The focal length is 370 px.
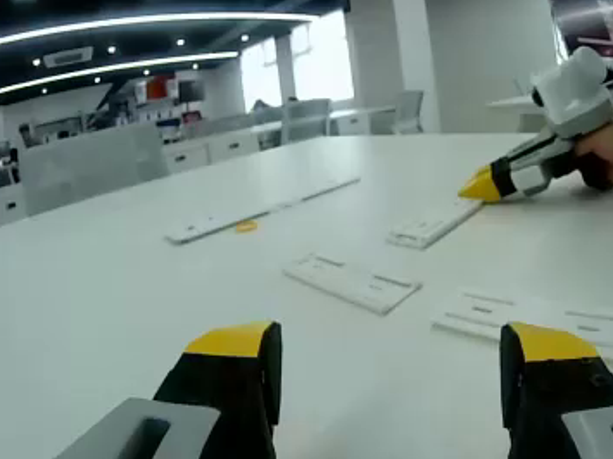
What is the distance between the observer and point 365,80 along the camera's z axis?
164.45 inches

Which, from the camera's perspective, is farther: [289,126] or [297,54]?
[297,54]

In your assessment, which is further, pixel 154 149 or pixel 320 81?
pixel 320 81

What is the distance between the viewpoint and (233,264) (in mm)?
378

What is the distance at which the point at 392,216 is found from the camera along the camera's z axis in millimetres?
410

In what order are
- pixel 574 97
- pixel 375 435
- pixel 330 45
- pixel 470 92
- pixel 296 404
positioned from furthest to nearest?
1. pixel 330 45
2. pixel 470 92
3. pixel 574 97
4. pixel 296 404
5. pixel 375 435

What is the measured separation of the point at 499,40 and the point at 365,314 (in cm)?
486.9

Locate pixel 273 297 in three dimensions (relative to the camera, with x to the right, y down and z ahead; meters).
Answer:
(-0.028, 0.055, 0.296)

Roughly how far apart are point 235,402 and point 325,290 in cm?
21.0

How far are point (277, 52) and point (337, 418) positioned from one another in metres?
6.328

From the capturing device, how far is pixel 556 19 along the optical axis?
2.142 feet

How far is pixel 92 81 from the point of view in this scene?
16.718ft

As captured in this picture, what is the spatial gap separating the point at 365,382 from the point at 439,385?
3.9cm

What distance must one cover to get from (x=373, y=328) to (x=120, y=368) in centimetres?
18.1

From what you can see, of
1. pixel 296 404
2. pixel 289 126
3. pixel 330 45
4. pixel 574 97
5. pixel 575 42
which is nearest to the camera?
pixel 296 404

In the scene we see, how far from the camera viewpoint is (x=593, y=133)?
0.266 m

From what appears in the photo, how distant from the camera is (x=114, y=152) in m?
1.022

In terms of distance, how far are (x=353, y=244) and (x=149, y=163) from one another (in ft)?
3.027

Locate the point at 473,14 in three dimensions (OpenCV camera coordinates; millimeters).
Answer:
(2127, -2841, 3867)

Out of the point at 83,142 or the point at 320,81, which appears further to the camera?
the point at 320,81

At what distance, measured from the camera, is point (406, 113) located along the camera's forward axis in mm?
3039

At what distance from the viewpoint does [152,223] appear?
594mm

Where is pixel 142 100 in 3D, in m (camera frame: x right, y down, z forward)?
(-2.756, -1.929, 5.275)
